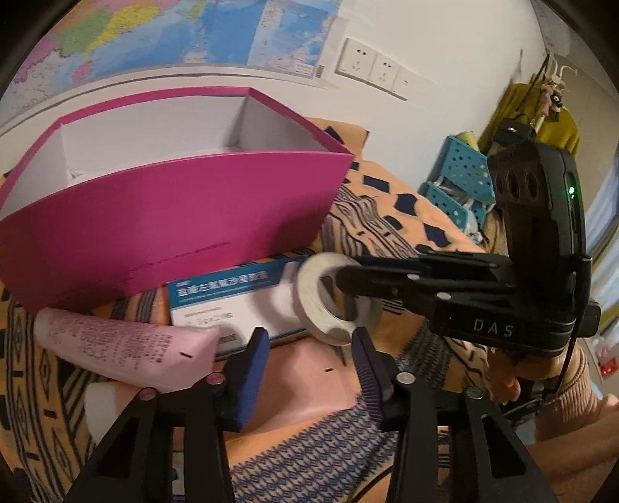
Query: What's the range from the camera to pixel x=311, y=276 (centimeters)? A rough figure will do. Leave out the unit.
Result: 14
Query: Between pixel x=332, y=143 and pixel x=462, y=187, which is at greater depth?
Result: pixel x=462, y=187
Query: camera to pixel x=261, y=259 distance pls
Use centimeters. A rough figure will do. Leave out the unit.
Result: 21
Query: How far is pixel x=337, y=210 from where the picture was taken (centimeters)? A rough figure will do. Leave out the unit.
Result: 29
